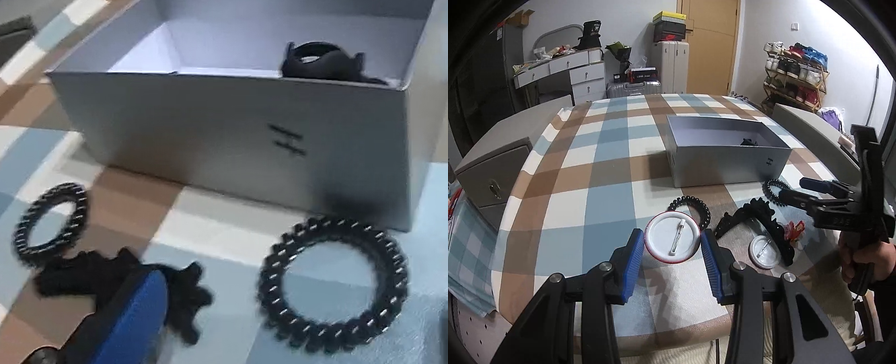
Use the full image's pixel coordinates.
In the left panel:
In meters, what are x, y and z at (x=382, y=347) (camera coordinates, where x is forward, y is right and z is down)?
(0.116, 0.047, 0.053)

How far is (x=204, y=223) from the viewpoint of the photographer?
18.0 cm

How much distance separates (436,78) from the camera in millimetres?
144

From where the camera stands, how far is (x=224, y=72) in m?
0.258

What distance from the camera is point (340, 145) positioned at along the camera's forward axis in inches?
5.14

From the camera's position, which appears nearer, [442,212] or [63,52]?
[442,212]

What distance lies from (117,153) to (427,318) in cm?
16.1

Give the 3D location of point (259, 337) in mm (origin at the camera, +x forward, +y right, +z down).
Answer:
(135, 10, 53)

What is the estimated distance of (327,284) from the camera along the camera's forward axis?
0.139 metres

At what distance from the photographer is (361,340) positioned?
0.385ft

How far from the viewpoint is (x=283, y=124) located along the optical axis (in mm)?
137

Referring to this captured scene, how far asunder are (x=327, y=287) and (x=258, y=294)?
0.025m

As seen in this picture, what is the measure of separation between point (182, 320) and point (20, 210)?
152 mm

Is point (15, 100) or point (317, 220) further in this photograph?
point (15, 100)

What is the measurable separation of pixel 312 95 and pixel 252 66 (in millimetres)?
134

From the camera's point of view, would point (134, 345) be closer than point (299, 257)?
Yes

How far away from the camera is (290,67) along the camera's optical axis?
6.22 inches
